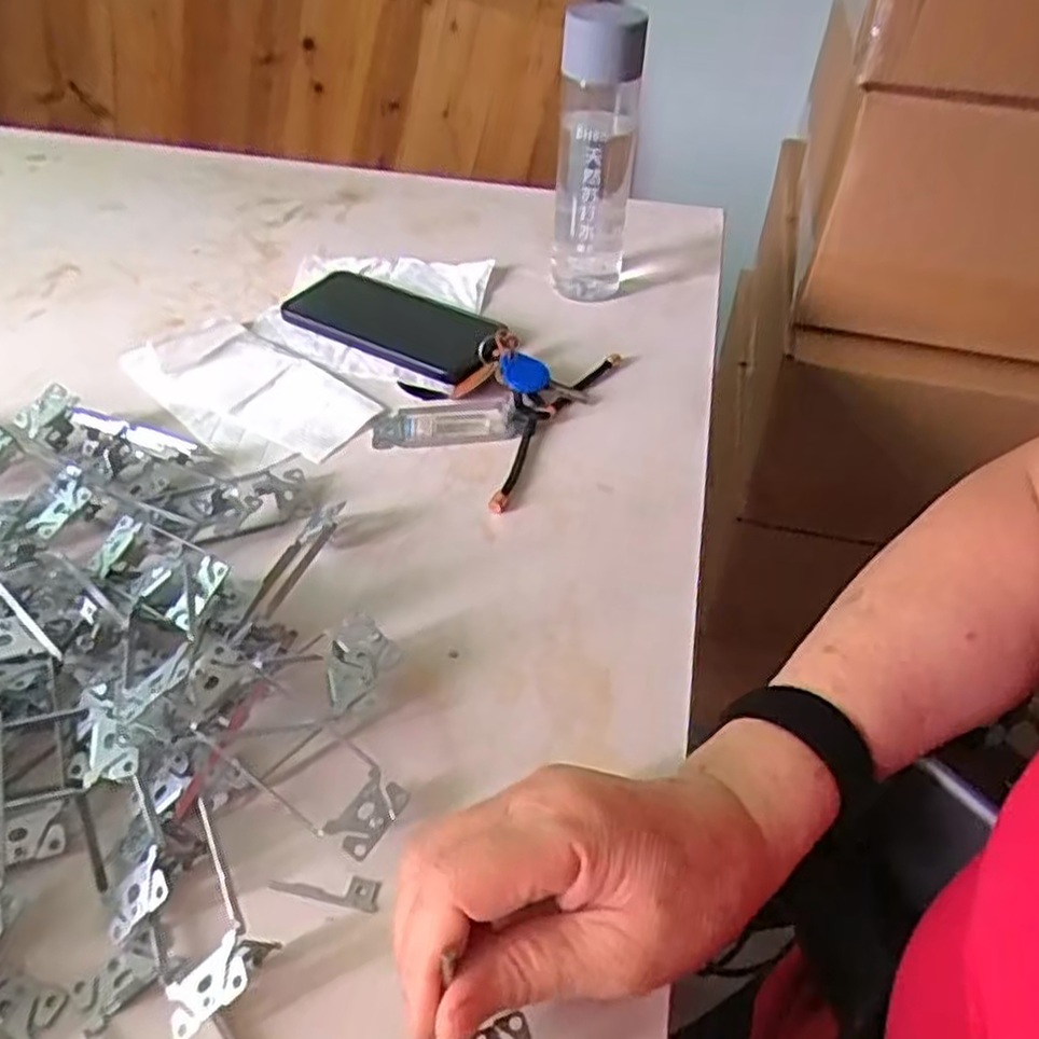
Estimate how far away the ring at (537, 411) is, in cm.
56.2
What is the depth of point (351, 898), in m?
0.326
